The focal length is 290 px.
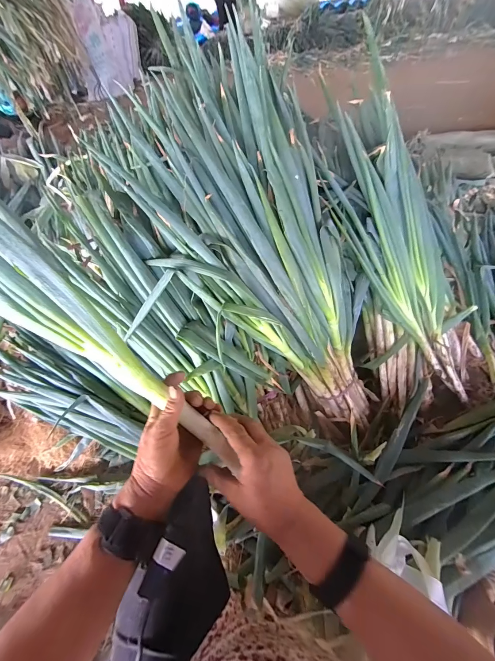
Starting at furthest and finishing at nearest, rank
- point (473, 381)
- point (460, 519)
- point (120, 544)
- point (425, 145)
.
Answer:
point (425, 145)
point (473, 381)
point (460, 519)
point (120, 544)

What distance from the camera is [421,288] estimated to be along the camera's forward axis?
83.2 cm

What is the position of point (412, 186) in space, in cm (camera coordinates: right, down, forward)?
(44.0, -38.6, 75.1)

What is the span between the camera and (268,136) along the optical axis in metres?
0.545

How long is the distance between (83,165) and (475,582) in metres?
1.398

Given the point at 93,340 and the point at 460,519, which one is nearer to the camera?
the point at 93,340

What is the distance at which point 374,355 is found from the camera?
36.27 inches

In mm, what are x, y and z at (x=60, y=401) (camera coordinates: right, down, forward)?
(-532, 200, 825)

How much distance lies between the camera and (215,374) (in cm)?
68.0

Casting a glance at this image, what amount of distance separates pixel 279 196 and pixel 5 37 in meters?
2.491

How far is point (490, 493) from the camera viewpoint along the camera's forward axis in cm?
68.2

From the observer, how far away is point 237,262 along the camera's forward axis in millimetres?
611

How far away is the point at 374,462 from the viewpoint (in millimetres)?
720

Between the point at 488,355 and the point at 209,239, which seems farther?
the point at 488,355

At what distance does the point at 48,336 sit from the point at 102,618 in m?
0.288

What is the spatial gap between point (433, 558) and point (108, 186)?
1010 millimetres

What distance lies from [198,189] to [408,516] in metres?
0.856

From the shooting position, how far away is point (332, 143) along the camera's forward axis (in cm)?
81.1

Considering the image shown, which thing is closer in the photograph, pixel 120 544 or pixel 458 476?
pixel 120 544

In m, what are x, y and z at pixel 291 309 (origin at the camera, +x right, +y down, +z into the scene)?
(0.099, -0.049, 0.646)

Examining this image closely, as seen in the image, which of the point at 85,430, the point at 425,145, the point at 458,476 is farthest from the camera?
the point at 425,145

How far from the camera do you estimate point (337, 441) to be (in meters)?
0.860

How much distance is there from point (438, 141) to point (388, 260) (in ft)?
6.081
